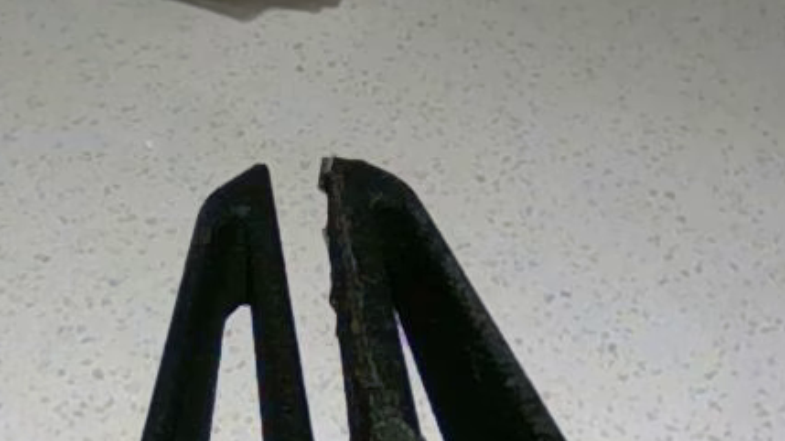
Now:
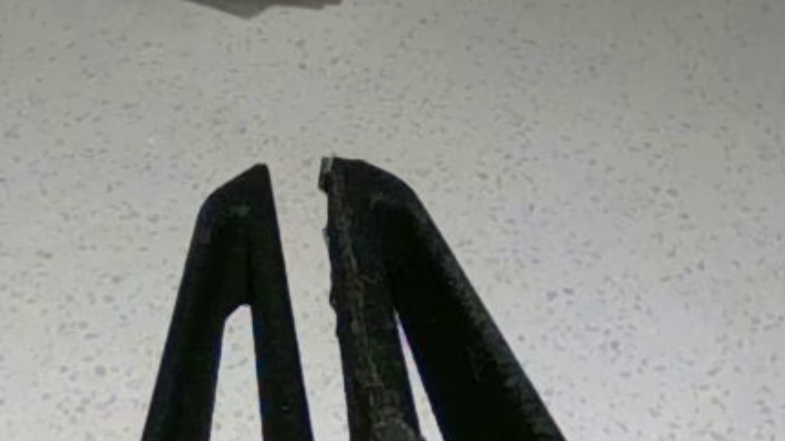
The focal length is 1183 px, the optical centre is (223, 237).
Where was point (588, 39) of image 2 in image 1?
[585, 41]
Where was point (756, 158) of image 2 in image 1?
[753, 161]
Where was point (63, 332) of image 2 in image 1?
[61, 335]
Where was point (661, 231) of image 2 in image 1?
[658, 234]
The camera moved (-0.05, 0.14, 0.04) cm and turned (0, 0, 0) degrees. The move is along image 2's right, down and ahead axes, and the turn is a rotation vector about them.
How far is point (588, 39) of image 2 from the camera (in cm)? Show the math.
Match in image 1: (585, 41)
Lens distortion: small
Corrected for the turn = (585, 41) rotated by (0, 0, 0) degrees = (585, 41)
Parallax in x = 585 - 588 = -3 px, too small to triangulate
Depth by eye ≈ 48.6 cm
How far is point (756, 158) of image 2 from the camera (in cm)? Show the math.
Match in image 1: (753, 161)
Lens distortion: small
Corrected for the turn = (753, 161) rotated by (0, 0, 0) degrees = (753, 161)
Parallax in x = 753 - 756 = -3 px, too small to triangulate
Depth by eye ≈ 43.9 cm
